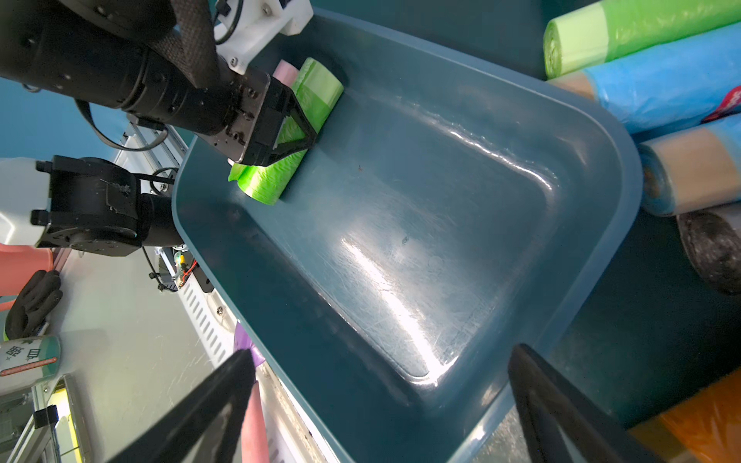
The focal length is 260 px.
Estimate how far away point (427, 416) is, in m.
0.206
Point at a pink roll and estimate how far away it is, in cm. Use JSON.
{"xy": [285, 69], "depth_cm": 28.7}
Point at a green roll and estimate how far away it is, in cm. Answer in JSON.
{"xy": [264, 180], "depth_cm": 26.7}
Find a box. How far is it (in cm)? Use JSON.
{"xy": [626, 168], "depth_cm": 12.8}
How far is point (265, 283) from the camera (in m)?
0.265
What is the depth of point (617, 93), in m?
0.158
